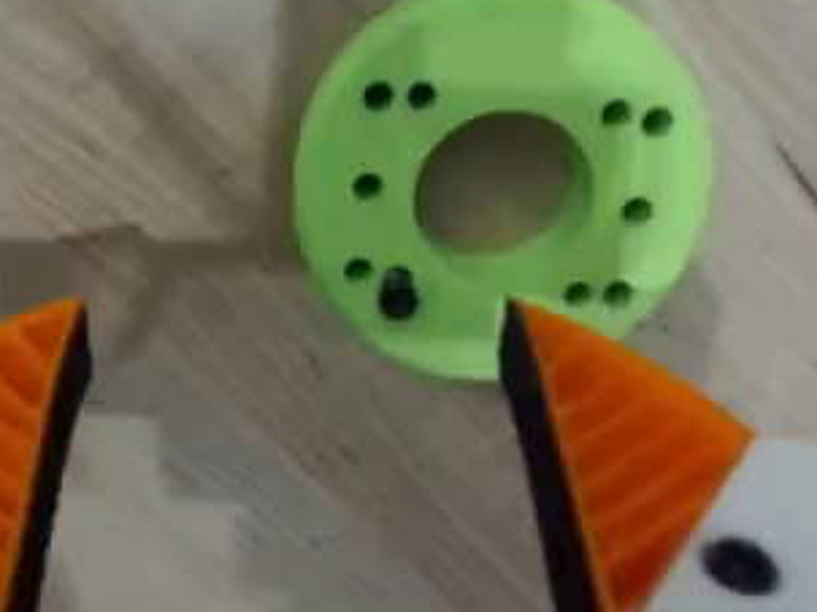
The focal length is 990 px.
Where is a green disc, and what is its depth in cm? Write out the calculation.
Position in the image: (491, 44)
Opposite edges: (297, 236), (701, 104)
Span in the image = √((701 - 297)² + (236 - 104)²) = 425 px
Physical span ≈ 8.8 cm
Depth = focal length × physical span / span in the image = 990 × 8.8 / 425 = 20.5 cm
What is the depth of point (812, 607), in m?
0.11
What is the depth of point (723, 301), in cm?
24.0
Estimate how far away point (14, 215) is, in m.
0.23
